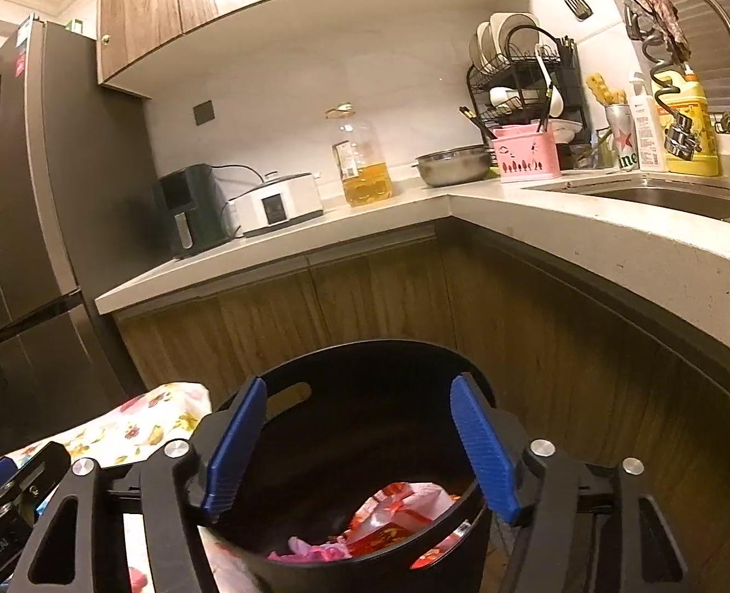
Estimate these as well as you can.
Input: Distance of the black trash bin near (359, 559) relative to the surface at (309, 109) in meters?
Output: 1.328 m
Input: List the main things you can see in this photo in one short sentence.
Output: There is a tall dark fridge, a black bin with wrappers in it, an air fryer, a white cooker, a bottle of yellow liquid, a metal bowl, a pink holder, a dish rack and a sink.
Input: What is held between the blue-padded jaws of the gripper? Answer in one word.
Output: Nothing
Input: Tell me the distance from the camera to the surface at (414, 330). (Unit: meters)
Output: 0.809 m
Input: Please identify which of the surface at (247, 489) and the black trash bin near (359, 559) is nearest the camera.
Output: the black trash bin near (359, 559)
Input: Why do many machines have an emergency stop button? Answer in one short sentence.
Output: It lets a person halt the machine quickly if something dangerous happens.
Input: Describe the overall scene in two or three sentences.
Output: This is a kitchen with a pale counter running around a corner above wood-look cabinets. Appliances, a bottle and dishware sit on the counter, and a sink is on the right. In the foreground, an open gripper faces a black bin with some crumpled wrappers inside.
